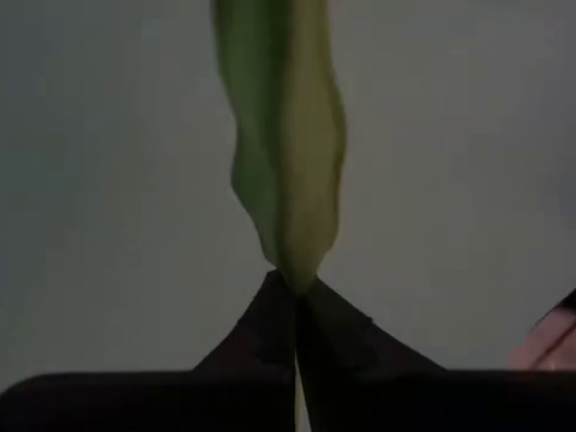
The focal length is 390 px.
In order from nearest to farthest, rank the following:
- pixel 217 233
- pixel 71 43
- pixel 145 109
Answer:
pixel 71 43
pixel 145 109
pixel 217 233

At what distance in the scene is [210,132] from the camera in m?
0.177

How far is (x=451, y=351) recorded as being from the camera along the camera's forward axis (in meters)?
0.345

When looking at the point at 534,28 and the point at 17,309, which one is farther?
the point at 534,28

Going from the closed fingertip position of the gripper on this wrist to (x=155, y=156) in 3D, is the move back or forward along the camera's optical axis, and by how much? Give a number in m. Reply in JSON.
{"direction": "forward", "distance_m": 0.055}

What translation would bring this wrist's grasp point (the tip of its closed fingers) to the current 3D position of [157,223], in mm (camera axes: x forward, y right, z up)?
(63, -61, 17)

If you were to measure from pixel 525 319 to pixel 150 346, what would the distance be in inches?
15.20

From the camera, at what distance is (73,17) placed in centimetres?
13.6

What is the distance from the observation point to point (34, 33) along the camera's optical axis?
0.428 feet

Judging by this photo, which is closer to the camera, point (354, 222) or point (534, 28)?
point (354, 222)

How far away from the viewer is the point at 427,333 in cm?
31.8

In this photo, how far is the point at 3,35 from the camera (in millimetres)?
126

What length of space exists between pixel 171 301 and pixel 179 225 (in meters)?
0.039

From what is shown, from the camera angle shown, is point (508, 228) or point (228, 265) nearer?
point (228, 265)

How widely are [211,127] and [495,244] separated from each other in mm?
279

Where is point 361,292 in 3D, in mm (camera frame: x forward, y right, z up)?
(264, 49, -51)

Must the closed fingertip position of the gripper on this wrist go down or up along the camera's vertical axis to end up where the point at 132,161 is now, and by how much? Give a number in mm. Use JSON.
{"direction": "up", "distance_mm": 43}

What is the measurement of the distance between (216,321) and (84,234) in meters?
0.082

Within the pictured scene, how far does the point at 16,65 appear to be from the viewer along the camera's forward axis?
130mm

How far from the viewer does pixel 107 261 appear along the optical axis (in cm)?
16.3

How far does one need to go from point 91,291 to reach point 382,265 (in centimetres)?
18.3

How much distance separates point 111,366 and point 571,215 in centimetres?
45.4

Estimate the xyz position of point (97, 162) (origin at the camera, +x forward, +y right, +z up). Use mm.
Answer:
(152, -77, 22)

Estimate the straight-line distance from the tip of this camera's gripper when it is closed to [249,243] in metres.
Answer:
0.097

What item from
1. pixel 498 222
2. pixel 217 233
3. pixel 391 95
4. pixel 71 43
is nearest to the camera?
pixel 71 43

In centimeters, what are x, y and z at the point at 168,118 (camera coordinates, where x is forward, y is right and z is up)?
(16.5, -5.2, 4.2)

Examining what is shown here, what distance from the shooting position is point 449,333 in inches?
13.25
